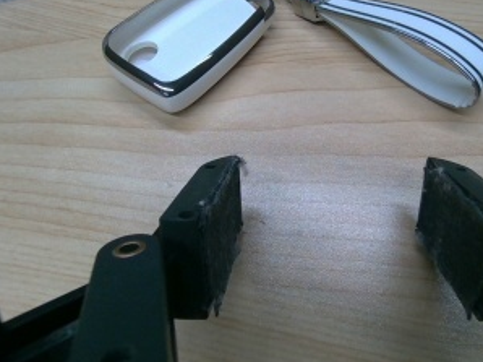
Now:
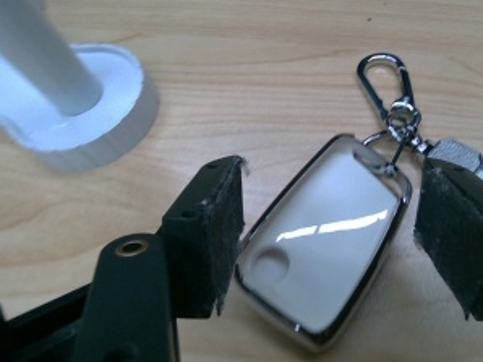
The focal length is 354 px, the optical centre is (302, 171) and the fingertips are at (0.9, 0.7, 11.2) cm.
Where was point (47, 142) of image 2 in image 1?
out of view
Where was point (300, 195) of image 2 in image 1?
[180, 10]
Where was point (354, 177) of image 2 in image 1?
[228, 1]
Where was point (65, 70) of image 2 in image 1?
out of view
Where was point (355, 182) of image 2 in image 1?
[228, 4]
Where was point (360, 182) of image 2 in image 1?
[232, 4]
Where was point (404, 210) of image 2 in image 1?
[264, 18]
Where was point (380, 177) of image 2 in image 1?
[249, 0]
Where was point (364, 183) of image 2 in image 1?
[235, 4]
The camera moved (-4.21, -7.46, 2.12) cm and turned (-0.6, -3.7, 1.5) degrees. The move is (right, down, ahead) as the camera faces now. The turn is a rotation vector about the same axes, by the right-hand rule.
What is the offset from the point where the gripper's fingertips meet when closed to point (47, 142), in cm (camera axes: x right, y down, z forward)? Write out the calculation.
In image 1: out of view, so can't triangulate
Depth by eye ≈ 13.9 cm
Right of the camera = (x - centre x) · depth / focal length = (47 - 302) · 13.9 / 354 = -10.0 cm
Down from the camera = (y - centre y) · depth / focal length = (142 - 171) · 13.9 / 354 = -1.1 cm
Offset = (right, down, depth) - fingertips = (-10.0, -1.1, 13.9) - (0.9, 0.7, 11.2) = (-10.9, -1.8, 2.7) cm
If I closed now, would that point be between the fingertips? no
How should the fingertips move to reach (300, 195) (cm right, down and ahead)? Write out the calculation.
In image 1: (180, 10)
Lens distortion: small
Without the rotation = (180, 10) rotated by (0.6, 3.7, -1.5) degrees = (200, 12)
Parallax in y = 12 - 195 = -183 px
Pixels from centre = 12 - 171 = -159 px
Depth = (focal length · move down - pixels from centre · move ahead) / parallax = (354 · (-7.46) - (-159) · 2.12) / (-183) = (-2640.84 - (-337.08)) / (-183) = -2303.76 / (-183) = 12.6 cm
Right of the camera = (x - centre x) · depth / focal length = (300 - 302) · 12.6 / 354 = -0.1 cm
Down from the camera = (y - centre y) · depth / focal length = (195 - 171) · 12.6 / 354 = 0.9 cm
Offset = (right, down, depth) - fingertips = (-0.1, 0.9, 12.6) - (0.9, 0.7, 11.2) = (-1.0, 0.2, 1.4) cm
If I closed now, would that point be between the fingertips? maybe
